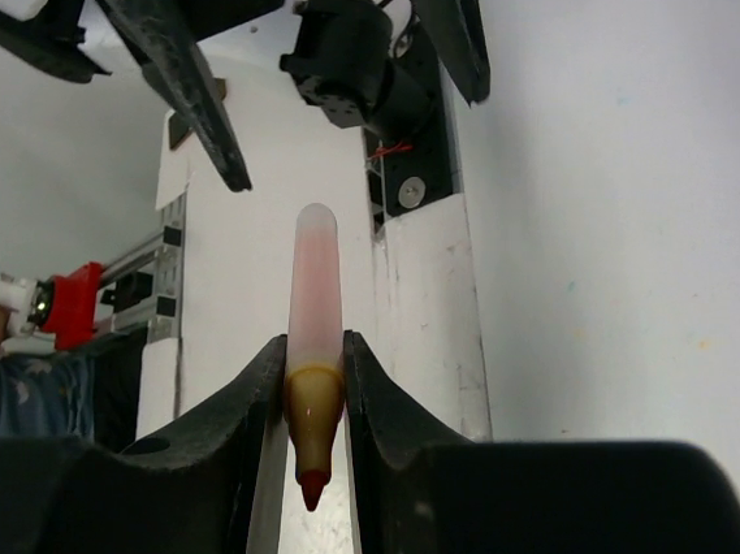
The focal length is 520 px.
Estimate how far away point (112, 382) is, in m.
0.967
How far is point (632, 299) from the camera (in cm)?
32.7
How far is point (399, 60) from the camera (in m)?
0.522
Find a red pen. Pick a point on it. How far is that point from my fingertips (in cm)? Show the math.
Where the fingertips would meet: at (318, 342), depth ≈ 14.9 cm
Red pen: at (315, 299), depth ≈ 13.8 cm
Forward = object depth - fingertip depth = 13.8 - 14.9 = -1.1 cm
Right of the fingertips ≈ 0.0 cm
Down from the fingertips ≈ -1.3 cm
Straight-line distance = √(forward² + right² + down²) = √((-1.1)² + 0.0² + (-1.3)²) = 1.7 cm
